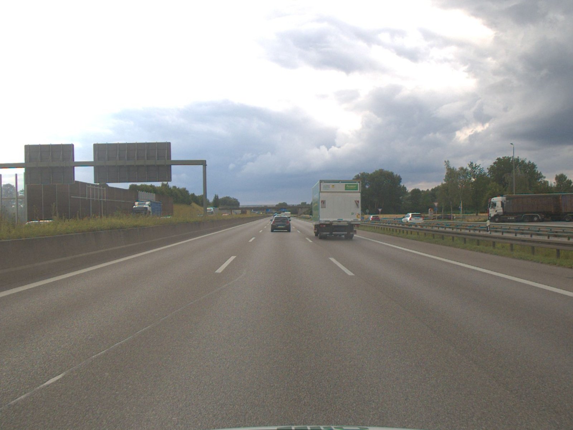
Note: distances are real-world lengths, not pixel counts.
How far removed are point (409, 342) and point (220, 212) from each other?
2571 inches

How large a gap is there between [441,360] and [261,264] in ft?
38.8

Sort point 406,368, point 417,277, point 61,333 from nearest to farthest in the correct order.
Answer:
point 406,368 < point 61,333 < point 417,277

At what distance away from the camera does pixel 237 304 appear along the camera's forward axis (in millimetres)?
9724

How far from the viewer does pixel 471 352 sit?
6444 millimetres

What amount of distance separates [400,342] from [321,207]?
26.8m

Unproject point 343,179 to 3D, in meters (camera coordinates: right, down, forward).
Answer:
(3.37, -1.96, 33.81)

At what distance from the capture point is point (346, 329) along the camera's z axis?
7.69 metres

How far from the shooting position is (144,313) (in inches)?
348

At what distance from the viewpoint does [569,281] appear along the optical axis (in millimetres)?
13221

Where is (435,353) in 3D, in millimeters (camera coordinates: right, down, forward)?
(1653, 1464, 6411)

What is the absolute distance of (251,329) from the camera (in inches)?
306

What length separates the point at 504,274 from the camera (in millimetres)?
14663

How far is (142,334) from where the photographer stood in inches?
289

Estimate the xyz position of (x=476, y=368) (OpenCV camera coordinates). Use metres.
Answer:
(1.89, 1.46, 5.75)

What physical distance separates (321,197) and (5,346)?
2760 centimetres

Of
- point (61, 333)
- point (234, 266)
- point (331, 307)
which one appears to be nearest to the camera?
point (61, 333)

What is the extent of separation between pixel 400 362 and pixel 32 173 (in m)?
67.1

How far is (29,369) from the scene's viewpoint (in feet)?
18.6

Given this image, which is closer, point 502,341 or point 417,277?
point 502,341

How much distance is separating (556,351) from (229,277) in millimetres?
8663

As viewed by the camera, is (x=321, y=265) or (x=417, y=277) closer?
(x=417, y=277)
